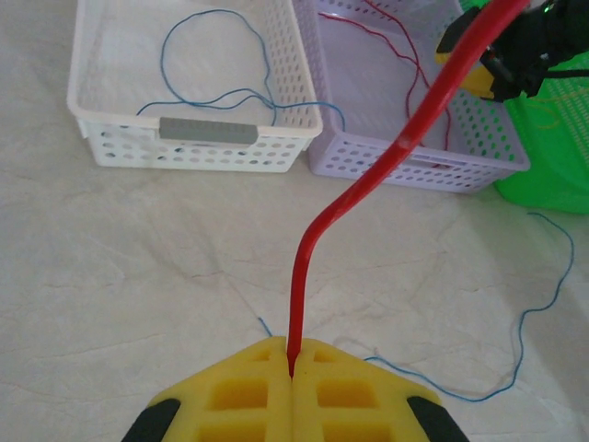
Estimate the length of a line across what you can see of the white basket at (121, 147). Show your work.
Actual size ~ 21.1 cm
Edge pixels: (68, 86), (313, 86)
Size in the image = 313 - 68 = 245 px
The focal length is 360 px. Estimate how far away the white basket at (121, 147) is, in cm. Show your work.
Depth = focal length * actual size / size in the image = 360 * 21.1 / 245 = 31.0 cm
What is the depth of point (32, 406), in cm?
24.6
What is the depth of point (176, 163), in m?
0.35
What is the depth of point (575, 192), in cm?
40.9
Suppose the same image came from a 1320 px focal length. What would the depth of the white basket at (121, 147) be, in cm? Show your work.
Depth = focal length * actual size / size in the image = 1320 * 21.1 / 245 = 113.7 cm
